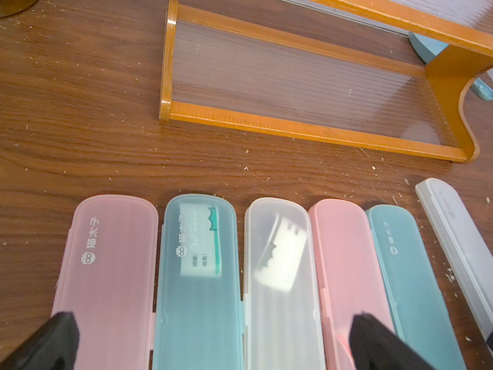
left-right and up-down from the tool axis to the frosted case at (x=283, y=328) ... right by 5.7 cm, down by 14.8 cm
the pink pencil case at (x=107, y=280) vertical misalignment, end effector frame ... down by 9.0 cm
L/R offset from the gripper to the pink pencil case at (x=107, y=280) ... left by 9.5 cm
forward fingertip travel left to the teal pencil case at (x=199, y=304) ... 9.6 cm
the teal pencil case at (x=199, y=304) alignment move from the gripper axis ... left by 2.0 cm, down by 11.8 cm
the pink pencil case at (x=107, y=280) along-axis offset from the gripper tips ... 9.6 cm
